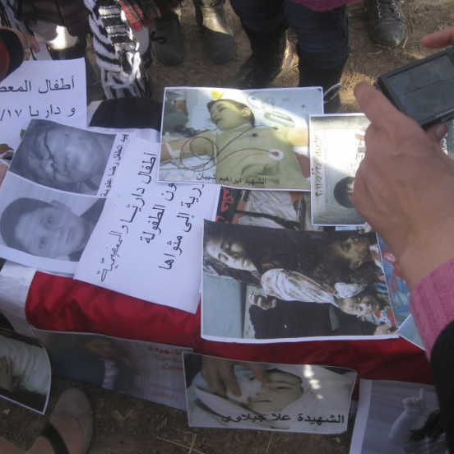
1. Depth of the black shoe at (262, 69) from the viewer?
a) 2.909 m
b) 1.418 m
b) 1.418 m
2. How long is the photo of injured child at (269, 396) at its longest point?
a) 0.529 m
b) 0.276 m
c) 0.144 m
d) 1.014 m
b) 0.276 m
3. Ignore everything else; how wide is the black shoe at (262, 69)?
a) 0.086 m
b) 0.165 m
a) 0.086 m
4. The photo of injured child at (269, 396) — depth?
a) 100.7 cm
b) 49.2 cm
a) 100.7 cm
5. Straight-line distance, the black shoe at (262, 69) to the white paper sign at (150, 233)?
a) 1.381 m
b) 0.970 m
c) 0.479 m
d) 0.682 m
d) 0.682 m
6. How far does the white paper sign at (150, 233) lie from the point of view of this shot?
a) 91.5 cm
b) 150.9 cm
a) 91.5 cm
